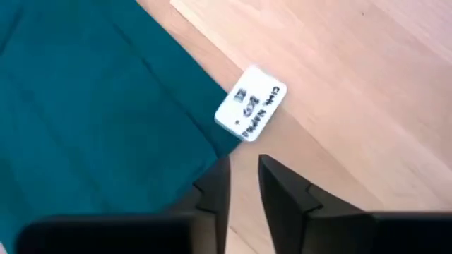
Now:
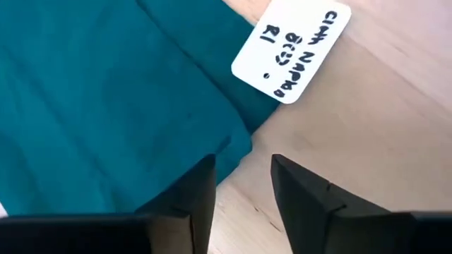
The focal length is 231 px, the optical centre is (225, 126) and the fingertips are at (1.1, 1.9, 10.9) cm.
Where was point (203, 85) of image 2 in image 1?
[187, 125]
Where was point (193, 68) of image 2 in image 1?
[181, 114]
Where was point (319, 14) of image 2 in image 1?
[269, 87]
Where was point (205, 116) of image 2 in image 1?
[186, 147]
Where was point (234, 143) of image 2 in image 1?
[207, 168]
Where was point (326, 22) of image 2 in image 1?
[273, 93]
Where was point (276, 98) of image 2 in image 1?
[243, 137]
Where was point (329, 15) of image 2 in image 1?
[275, 89]
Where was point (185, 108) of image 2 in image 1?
[172, 140]
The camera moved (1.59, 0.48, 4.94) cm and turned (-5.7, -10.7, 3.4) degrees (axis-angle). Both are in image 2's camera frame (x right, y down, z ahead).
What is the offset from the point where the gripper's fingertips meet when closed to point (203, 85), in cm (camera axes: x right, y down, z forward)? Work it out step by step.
Same point in image 1: (187, 125)
Lens distortion: small
Corrected for the turn = (187, 125) rotated by (5.7, 10.7, -3.4) degrees = (230, 103)
Disparity in x = 230 − 203 = 27 px
Pixels from centre = 230 − 225 = 5 px
Depth = (focal length × move right − pixels from centre × move ahead) / disparity = (231 × 1.59 − 5 × 4.94) / 27 = (367.29 − 24.7) / 27 = 342.59 / 27 = 12.7 cm
Right of the camera = (x − centre x) × depth / focal length = (203 − 225) × 12.7 / 231 = -1.2 cm
Down from the camera = (y − centre y) × depth / focal length = (85 − 126) × 12.7 / 231 = -2.3 cm
From the fingertips = (right, down, depth) − fingertips = (-1.2, -2.3, 12.7) − (1.1, 1.9, 10.9) = (-2.3, -4.2, 1.8) cm
Between the fingers? no
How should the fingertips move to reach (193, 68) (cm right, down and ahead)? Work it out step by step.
Same point in image 1: (181, 114)
Lens distortion: small
Corrected for the turn = (181, 114) rotated by (5.7, 10.7, -3.4) degrees = (223, 92)
Disparity in x = 223 − 193 = 30 px
Pixels from centre = 223 − 225 = -2 px
Depth = (focal length × move right − pixels from centre × move ahead) / disparity = (231 × 1.59 − (-2) × 4.94) / 30 = (367.29 − (-9.88)) / 30 = 377.17 / 30 = 12.6 cm
Right of the camera = (x − centre x) × depth / focal length = (193 − 225) × 12.6 / 231 = -1.7 cm
Down from the camera = (y − centre y) × depth / focal length = (68 − 126) × 12.6 / 231 = -3.2 cm
From the fingertips = (right, down, depth) − fingertips = (-1.7, -3.2, 12.6) − (1.1, 1.9, 10.9) = (-2.8, -5.1, 1.7) cm
Between the fingers? no
